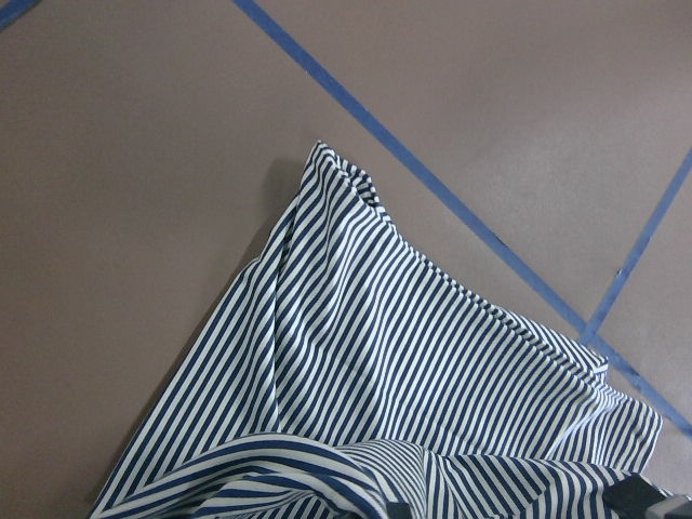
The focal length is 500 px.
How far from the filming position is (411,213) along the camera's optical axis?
32.4 centimetres

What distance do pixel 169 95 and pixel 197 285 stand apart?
0.11 m

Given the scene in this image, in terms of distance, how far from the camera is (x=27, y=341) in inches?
9.98

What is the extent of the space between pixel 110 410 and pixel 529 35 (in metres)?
0.37

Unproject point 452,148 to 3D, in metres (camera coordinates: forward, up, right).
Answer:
(0.337, 0.076, 0.071)

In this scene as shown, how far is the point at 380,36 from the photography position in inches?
12.95

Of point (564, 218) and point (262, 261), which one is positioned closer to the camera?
point (262, 261)

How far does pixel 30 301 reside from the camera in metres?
0.26

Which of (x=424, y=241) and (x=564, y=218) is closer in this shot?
(x=424, y=241)

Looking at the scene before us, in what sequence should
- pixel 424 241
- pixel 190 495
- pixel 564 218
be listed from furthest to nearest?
pixel 564 218, pixel 424 241, pixel 190 495

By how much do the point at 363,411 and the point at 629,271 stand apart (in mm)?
230

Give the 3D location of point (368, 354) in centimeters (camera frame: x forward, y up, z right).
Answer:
(29.2, -5.3, 1.3)

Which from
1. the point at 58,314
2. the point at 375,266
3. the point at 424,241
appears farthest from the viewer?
the point at 424,241

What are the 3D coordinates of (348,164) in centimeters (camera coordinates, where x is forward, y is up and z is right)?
(30.8, 6.0, 0.1)

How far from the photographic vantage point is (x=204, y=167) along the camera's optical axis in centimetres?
28.8

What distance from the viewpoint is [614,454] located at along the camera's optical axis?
35.2 cm

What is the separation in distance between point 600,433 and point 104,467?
1.035ft

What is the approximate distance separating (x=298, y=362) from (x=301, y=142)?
132 mm

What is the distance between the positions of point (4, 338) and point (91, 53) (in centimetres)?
15.8

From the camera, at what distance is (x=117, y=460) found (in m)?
0.26

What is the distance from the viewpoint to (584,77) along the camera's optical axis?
1.236 feet

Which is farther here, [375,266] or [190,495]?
[375,266]

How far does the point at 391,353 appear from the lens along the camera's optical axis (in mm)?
306
